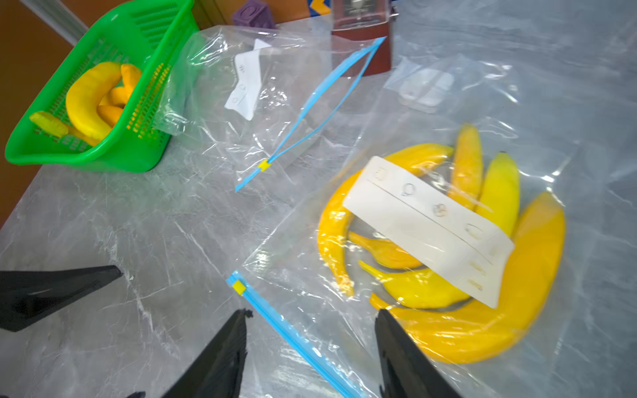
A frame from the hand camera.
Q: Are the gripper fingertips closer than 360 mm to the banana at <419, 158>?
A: Yes.
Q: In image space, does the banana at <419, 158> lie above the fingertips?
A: Yes.
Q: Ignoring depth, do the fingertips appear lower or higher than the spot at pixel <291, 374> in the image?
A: Higher.
